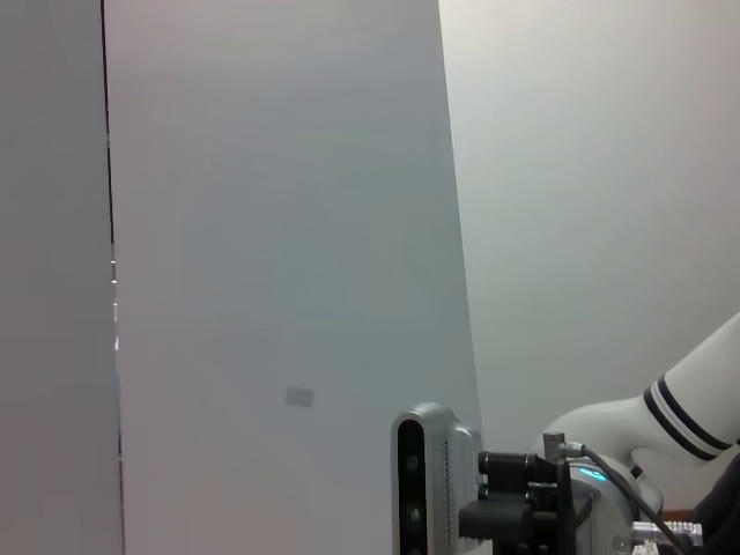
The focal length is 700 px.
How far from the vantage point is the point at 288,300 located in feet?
2.687

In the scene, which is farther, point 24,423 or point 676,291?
point 676,291

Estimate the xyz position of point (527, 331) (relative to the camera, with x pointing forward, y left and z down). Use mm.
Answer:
(2458, -576, 174)

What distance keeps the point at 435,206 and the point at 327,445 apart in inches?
12.01

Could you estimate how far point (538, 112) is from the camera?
246.9 cm

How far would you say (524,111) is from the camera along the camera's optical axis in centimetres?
247.1

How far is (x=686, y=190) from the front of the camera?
2454mm

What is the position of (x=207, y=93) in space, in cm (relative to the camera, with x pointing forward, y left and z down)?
(84.5, 18.4, -22.5)

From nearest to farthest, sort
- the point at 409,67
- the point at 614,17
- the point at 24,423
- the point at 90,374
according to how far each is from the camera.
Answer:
the point at 24,423, the point at 90,374, the point at 409,67, the point at 614,17

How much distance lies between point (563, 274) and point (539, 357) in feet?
0.997

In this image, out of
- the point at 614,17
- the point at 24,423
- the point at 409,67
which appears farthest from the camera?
the point at 614,17

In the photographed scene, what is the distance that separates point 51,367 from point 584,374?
206.7 centimetres

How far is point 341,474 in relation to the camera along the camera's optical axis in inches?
31.45

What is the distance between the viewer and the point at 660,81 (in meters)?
2.417

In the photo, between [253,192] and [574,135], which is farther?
[574,135]

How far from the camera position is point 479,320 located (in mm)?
2467

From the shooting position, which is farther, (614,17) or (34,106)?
(614,17)

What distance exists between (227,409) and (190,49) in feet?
1.415

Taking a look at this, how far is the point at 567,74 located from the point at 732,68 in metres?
0.534

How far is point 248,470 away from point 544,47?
2109mm

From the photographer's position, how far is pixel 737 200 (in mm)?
2443

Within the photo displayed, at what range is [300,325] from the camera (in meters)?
0.816

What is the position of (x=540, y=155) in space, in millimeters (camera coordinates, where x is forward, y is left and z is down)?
(2468, -622, -440)
